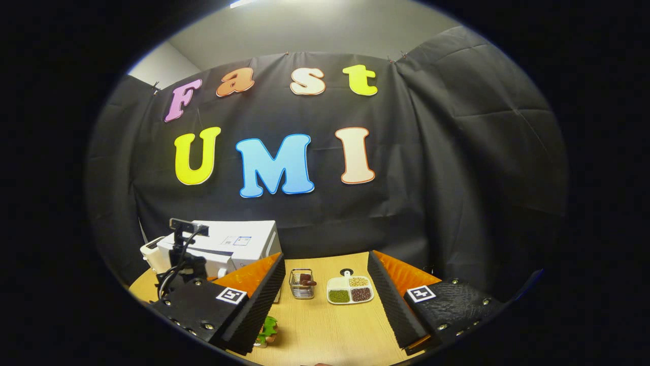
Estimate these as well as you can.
[request] For the log: distance between the oven seen at [228, 244] and the surface at [220, 189]? Round it.
[reply] ~39 centimetres
[request] Let me know the depth of the surface at [420, 103]. Round it.
[reply] ~67 centimetres
[request] Find the depth of the oven seen at [228, 244]. Round it.
[reply] ~41 centimetres
[request] What's the distance to the surface at [340, 243] from the camera position? Round it.
[reply] ~77 centimetres
[request] I want to know how far the surface at [252, 150] is from the camera. Round it.
[reply] ~70 centimetres
[request] Tell me the distance from the camera to the surface at [374, 242]. Round it.
[reply] ~79 centimetres
